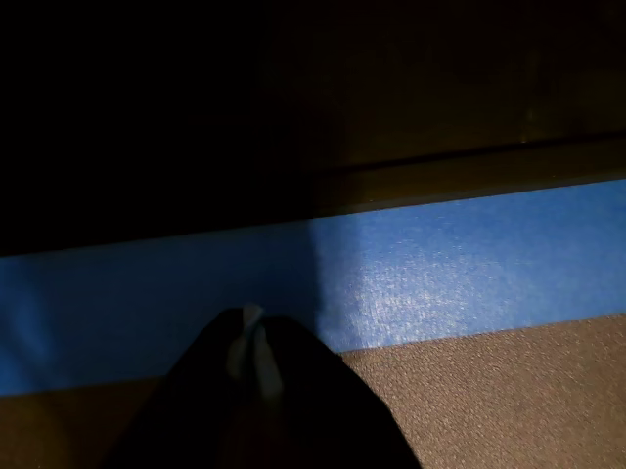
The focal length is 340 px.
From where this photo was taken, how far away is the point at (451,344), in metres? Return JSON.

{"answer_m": 0.115}

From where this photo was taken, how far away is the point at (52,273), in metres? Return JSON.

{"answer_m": 0.112}

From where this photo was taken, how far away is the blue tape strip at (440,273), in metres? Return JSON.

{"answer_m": 0.112}

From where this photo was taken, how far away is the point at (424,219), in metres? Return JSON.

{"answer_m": 0.108}

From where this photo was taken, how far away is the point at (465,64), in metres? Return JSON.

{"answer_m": 0.102}

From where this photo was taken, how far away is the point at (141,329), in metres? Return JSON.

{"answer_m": 0.116}

